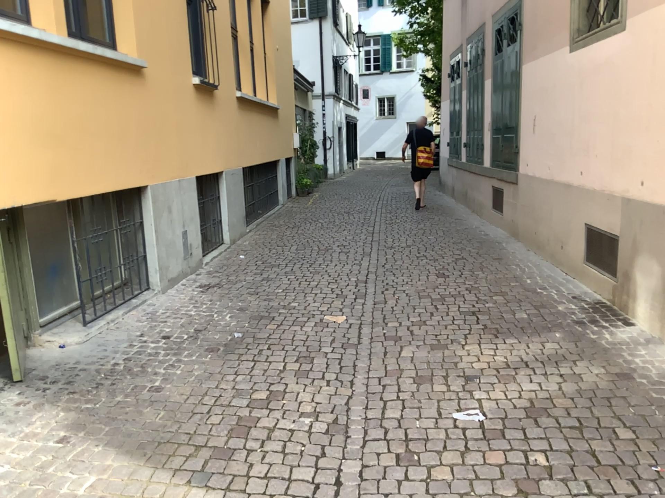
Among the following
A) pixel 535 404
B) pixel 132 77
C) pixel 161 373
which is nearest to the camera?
pixel 535 404

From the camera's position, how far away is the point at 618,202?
14.0 ft

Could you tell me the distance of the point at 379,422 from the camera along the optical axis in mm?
2875

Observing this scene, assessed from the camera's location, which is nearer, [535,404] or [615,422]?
[615,422]

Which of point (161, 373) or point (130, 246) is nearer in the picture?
point (161, 373)

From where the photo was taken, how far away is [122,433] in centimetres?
278

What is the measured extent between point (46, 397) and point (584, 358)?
10.7 feet

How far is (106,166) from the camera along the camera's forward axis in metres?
4.27

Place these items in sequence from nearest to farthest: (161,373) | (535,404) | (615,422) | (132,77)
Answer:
1. (615,422)
2. (535,404)
3. (161,373)
4. (132,77)

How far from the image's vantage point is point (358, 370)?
3.51m

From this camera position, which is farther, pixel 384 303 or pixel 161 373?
pixel 384 303

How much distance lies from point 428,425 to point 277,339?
1.54 meters

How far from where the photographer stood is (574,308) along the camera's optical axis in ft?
14.4

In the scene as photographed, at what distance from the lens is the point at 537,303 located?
4.58 meters

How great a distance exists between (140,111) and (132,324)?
1.85m

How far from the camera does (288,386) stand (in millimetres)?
3307

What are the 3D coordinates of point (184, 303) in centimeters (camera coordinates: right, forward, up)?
(-127, 489, -48)

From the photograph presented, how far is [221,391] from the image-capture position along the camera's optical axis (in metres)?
3.24

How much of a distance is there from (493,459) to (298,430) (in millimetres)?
958

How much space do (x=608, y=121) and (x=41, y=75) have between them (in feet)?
13.7

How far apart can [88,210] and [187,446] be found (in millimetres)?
2292

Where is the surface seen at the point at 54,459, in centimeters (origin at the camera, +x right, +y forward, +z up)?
(-126, 255, -97)

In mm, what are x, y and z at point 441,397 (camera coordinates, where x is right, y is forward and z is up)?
(646, 3102, -833)
